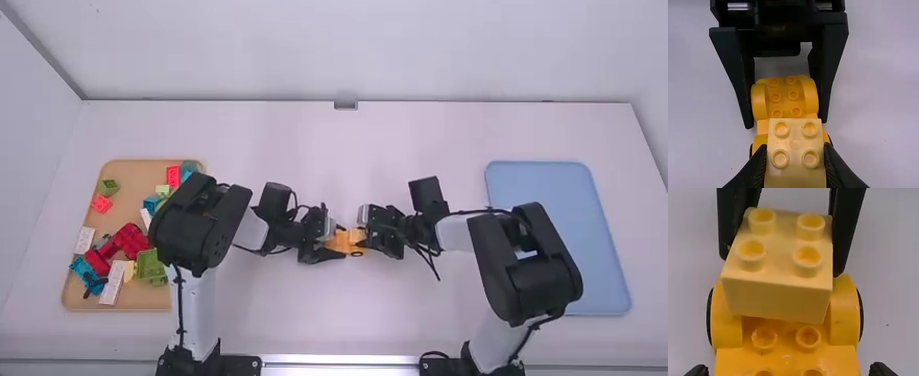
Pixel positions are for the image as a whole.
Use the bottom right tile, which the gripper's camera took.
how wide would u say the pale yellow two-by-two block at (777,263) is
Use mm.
33

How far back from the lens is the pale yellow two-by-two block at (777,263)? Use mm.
78

